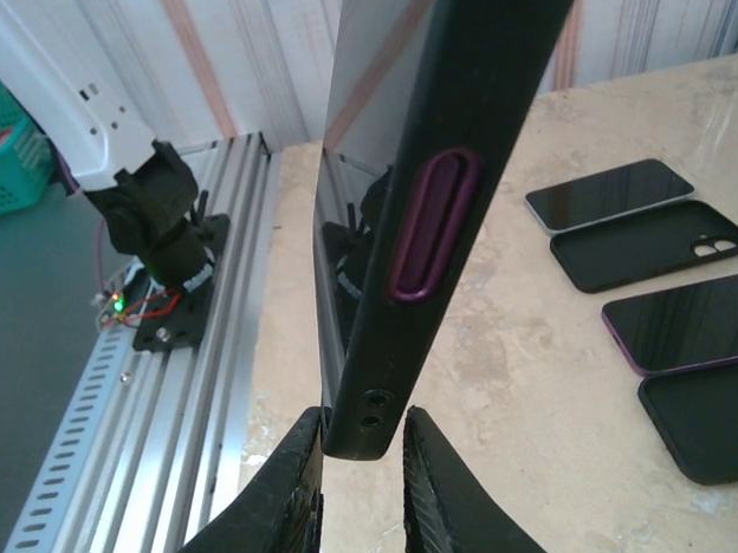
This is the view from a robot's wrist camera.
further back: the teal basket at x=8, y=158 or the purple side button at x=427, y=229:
the teal basket
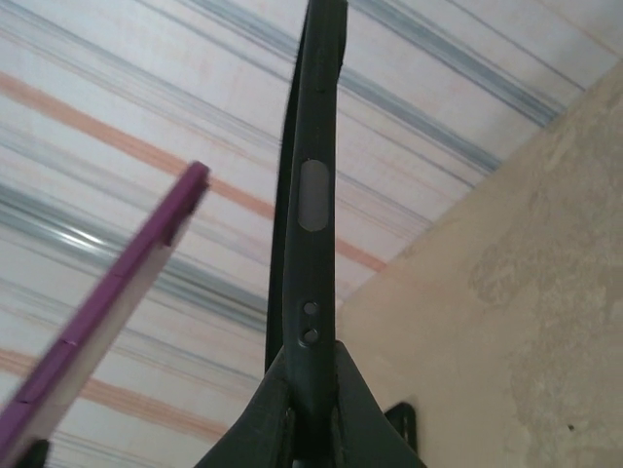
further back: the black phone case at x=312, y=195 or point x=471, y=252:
point x=471, y=252
